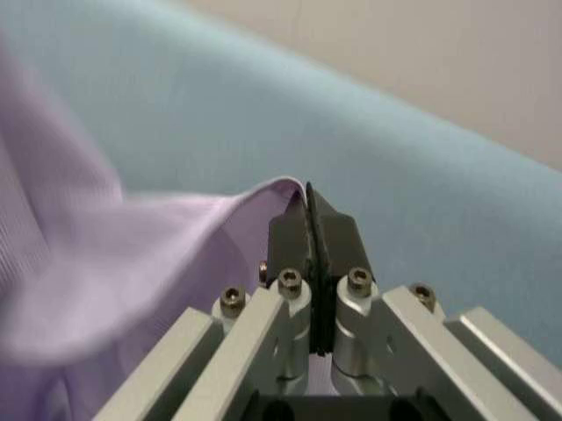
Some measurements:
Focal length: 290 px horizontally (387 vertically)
depth of the surface at x=430, y=161
Answer in mm. Just the number. 376
Depth of the surface at x=378, y=167 from the viewer in mm? Just the number. 396
What's the camera depth reading for the surface at x=440, y=65 in mm? Just the number. 423
Is the surface at x=503, y=284 set back farther from the camera than the surface at x=467, y=73? Return a boolean. false
